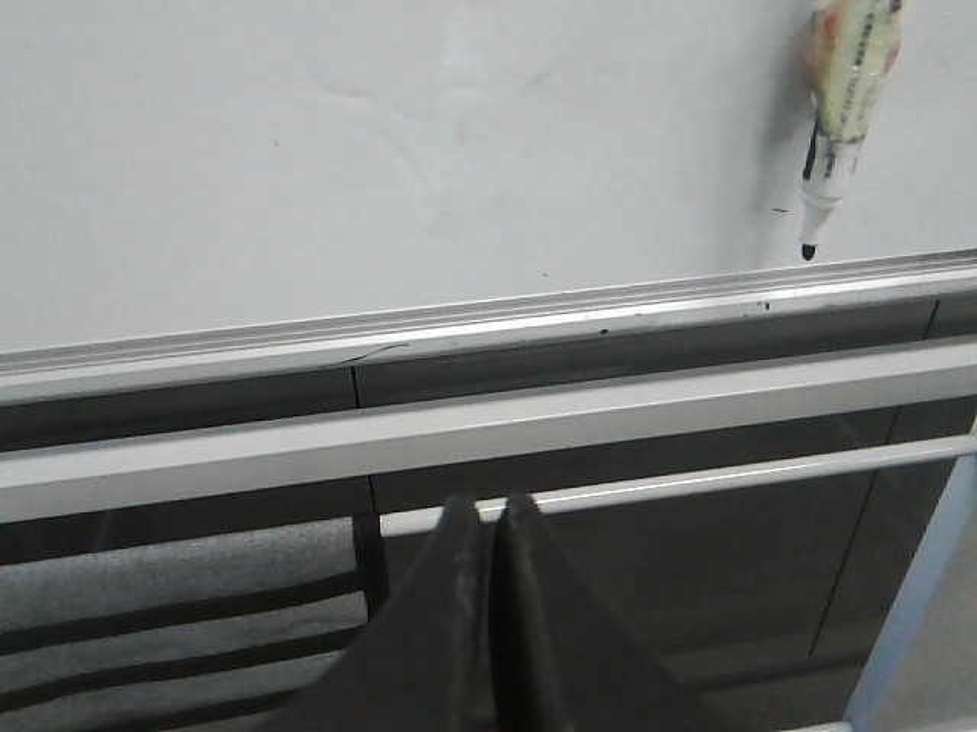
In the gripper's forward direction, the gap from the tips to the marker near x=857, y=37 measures 132 mm.
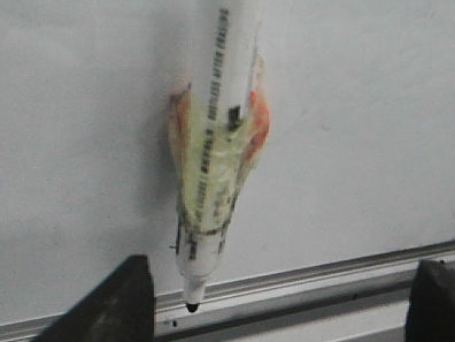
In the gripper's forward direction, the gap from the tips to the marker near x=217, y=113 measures 38 mm.
